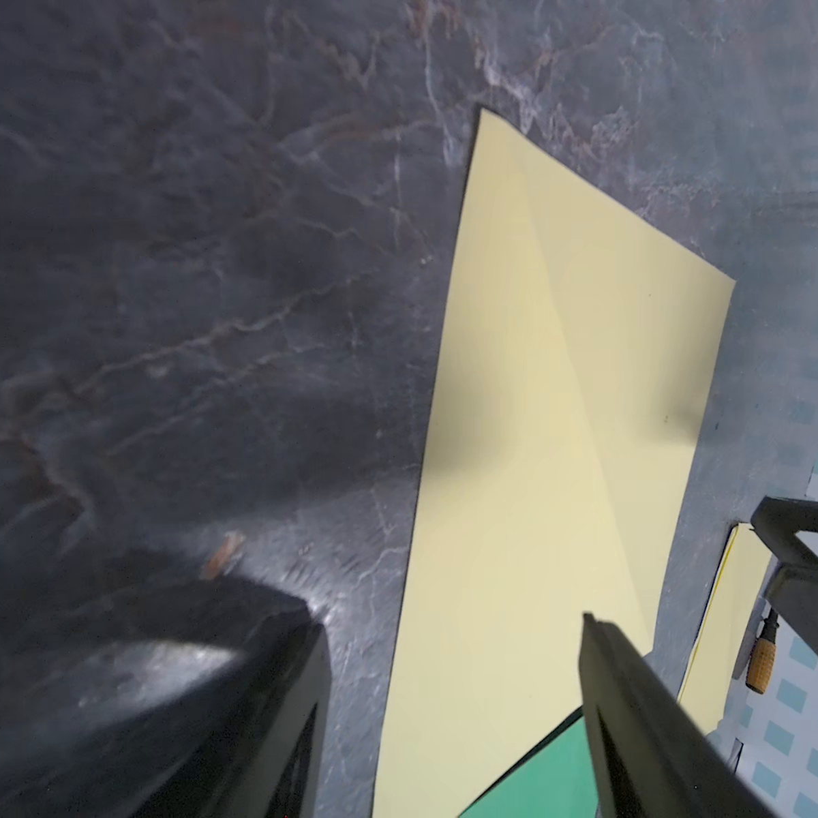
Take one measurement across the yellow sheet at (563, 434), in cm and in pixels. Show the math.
Real span ≈ 18.6 cm
Endpoints: (504, 770), (606, 197)
Apparent span = √((606 - 504)² + (770 - 197)²) = 582 px
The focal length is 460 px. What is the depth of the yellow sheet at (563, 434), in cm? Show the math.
Depth = focal length × real span / apparent span = 460 × 18.6 / 582 = 14.7 cm
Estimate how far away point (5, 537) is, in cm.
5.8
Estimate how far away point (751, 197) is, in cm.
21.7
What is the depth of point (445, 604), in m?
0.122
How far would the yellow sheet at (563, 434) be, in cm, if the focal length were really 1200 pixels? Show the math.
Depth = focal length × real span / apparent span = 1200 × 18.6 / 582 = 38.4 cm
